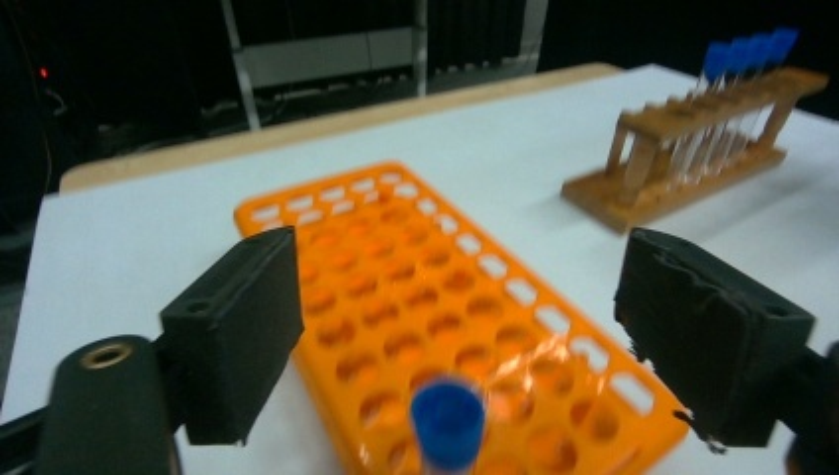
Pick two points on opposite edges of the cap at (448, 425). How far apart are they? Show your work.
Physical span ≈ 1.5 cm
Edge pixels: (412, 425), (485, 425)
Apparent span = 485 - 412 = 73 px
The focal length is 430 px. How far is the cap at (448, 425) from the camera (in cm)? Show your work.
Depth = focal length × physical span / apparent span = 430 × 1.5 / 73 = 8.8 cm
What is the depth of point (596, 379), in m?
0.18
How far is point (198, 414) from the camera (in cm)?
6.8
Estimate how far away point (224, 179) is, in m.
0.39
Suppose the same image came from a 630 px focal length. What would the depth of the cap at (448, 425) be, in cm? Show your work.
Depth = focal length × physical span / apparent span = 630 × 1.5 / 73 = 12.9 cm
